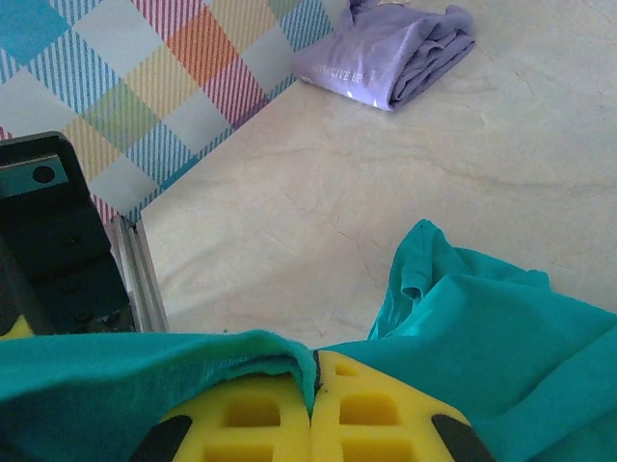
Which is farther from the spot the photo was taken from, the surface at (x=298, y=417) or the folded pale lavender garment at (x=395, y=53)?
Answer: folded pale lavender garment at (x=395, y=53)
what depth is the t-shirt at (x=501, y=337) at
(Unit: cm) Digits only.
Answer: 22.1
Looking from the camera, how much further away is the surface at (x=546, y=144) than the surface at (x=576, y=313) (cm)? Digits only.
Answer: 12.2
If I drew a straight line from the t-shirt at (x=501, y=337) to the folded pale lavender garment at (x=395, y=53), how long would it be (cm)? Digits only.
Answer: 37.0
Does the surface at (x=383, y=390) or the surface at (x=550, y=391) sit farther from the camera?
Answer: surface at (x=550, y=391)
